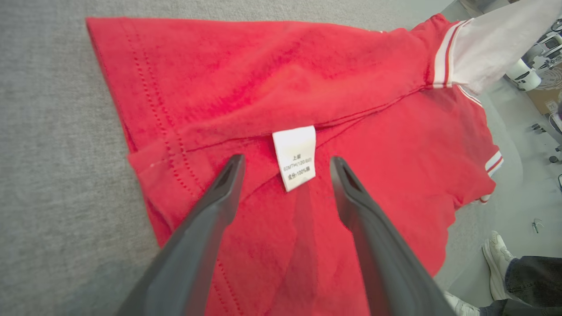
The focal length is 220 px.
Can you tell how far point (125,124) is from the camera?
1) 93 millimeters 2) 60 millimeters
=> 1
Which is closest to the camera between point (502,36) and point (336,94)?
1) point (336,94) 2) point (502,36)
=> 1
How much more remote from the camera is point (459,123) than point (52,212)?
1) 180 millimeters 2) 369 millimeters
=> 1
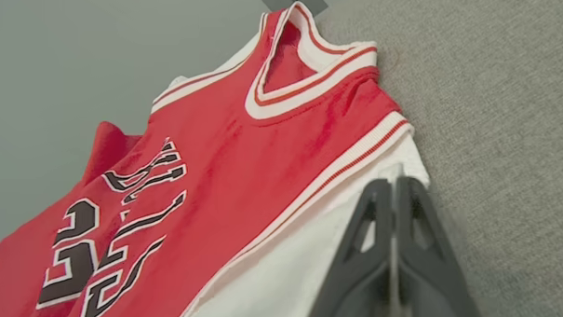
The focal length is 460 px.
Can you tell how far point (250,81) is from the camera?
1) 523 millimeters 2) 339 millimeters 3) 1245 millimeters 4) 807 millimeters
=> 2
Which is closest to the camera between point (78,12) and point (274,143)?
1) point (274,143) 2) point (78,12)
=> 1
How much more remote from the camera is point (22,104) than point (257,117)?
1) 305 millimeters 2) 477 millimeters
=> 2
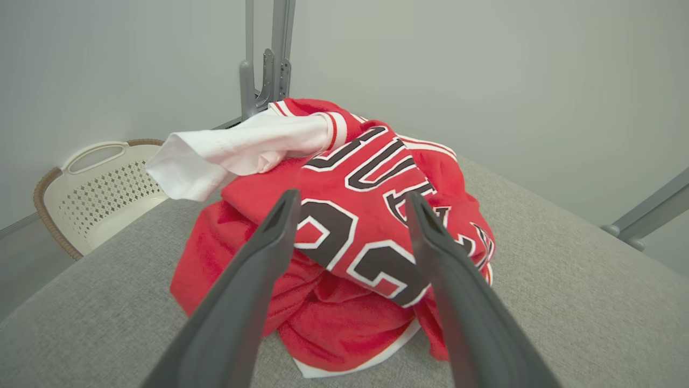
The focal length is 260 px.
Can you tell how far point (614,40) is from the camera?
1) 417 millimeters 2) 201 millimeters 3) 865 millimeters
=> 1
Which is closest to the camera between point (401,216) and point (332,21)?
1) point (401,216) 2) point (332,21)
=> 1
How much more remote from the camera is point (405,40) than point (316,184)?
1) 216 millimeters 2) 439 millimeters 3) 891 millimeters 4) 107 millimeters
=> 2
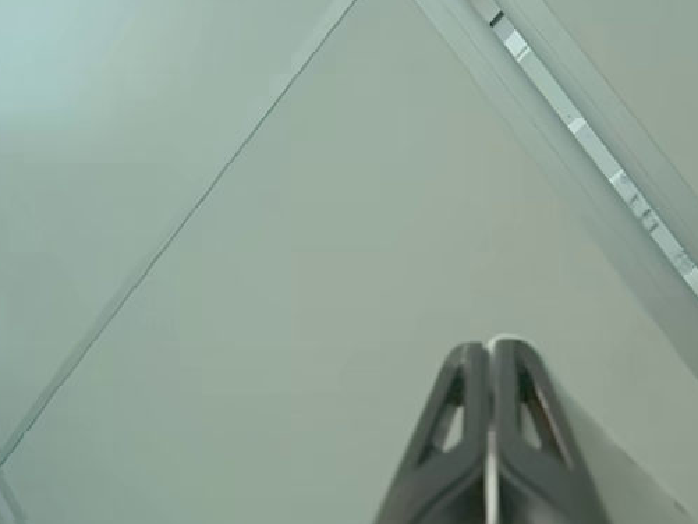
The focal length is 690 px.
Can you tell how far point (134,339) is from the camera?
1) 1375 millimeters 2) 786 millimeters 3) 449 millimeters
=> 2
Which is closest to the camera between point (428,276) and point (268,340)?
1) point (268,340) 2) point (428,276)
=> 2
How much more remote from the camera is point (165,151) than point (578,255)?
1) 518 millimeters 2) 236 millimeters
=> 2
